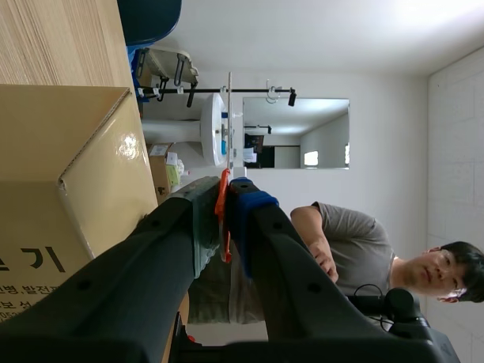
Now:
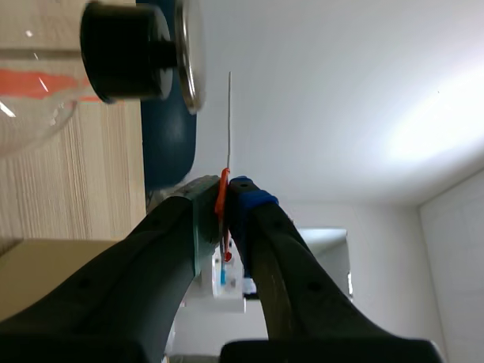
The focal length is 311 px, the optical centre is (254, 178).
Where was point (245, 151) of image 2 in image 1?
[243, 8]
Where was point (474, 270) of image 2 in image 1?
[471, 141]
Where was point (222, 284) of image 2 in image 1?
[223, 154]
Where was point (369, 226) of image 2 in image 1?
[373, 97]
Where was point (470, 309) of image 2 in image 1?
[458, 177]
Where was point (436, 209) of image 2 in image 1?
[447, 79]
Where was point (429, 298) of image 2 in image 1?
[421, 168]
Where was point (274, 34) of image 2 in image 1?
out of view
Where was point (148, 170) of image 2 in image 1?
[125, 18]
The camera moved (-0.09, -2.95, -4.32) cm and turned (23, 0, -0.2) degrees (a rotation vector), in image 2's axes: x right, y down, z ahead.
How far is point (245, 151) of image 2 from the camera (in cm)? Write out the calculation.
Match in image 1: (243, 8)
Lens distortion: small
Without the rotation = (243, 8) rotated by (-23, 0, 0.2) degrees = (245, 147)
Shift in y = 147 - 151 = -4 px, too small to triangulate
Depth by eye ≈ 189.2 cm
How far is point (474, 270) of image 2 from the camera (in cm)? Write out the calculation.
Match in image 1: (471, 141)
Lens distortion: small
Without the rotation = (471, 141) rotated by (-23, 0, 0.2) degrees = (478, 269)
Shift in x = 478 - 474 = 4 px, too small to triangulate
Depth by eye ≈ 207.7 cm
